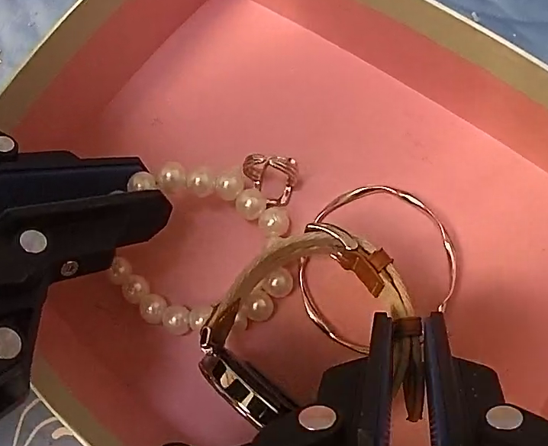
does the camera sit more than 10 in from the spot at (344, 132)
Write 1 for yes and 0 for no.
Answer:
0
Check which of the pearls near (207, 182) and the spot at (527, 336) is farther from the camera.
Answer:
The more distant is the pearls near (207, 182).
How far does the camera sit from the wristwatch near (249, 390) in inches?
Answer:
The depth is 4.5 in.
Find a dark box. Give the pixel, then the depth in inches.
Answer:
I can't find the dark box in this picture.
